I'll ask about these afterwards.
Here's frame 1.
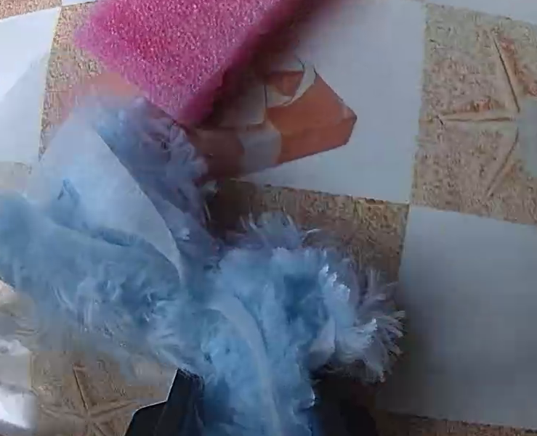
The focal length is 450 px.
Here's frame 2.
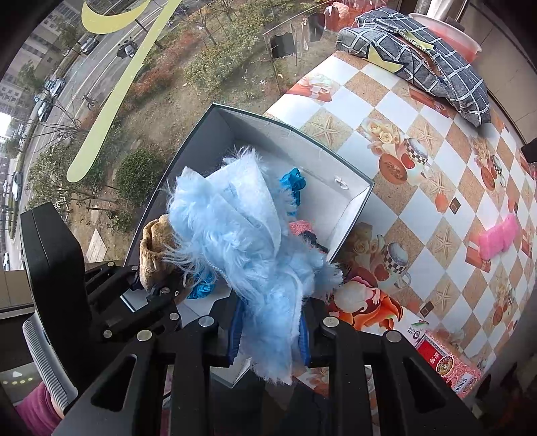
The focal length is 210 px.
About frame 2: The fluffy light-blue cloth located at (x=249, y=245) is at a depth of 10cm.
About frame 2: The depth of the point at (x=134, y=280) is 15cm.
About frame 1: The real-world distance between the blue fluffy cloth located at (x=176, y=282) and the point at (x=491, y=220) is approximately 9cm.
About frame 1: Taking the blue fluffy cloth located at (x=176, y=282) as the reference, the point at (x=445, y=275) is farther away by 2cm.
